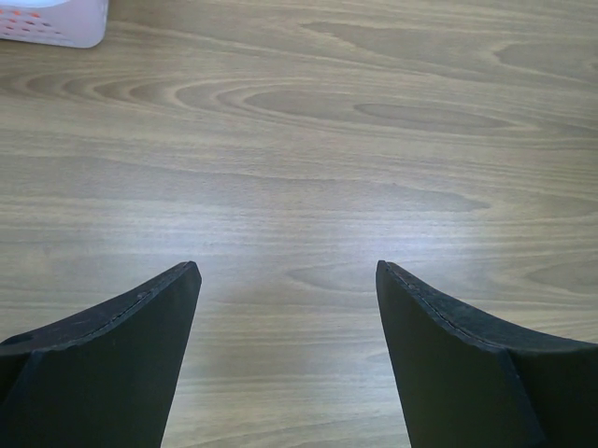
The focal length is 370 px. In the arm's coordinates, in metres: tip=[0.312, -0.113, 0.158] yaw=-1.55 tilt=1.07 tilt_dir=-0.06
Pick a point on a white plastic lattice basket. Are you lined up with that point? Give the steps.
White plastic lattice basket: at (54, 22)
Going straight down, the gripper lands at: (267, 281)
Offset right in the picture: about -0.147 m
Offset up in the picture: about 0.168 m
Picture right, in the arm's axes = (cos(yaw), sin(yaw)) = (cos(-1.55), sin(-1.55)) = (0.021, -1.000)
Picture up, in the arm's axes = (-sin(yaw), cos(yaw)) = (1.000, 0.021)
Move = offset right * picture right + offset up * picture up = -0.147 * (0.021, -1.000) + 0.168 * (1.000, 0.021) = (0.165, 0.151) m
Target = tip + move = (0.312, -0.113) + (0.165, 0.151) = (0.477, 0.038) m
Distance to move = sqrt(0.165^2 + 0.151^2) = 0.224 m
Lined up (within 0.02 m)? 0.224 >= 0.02, so no
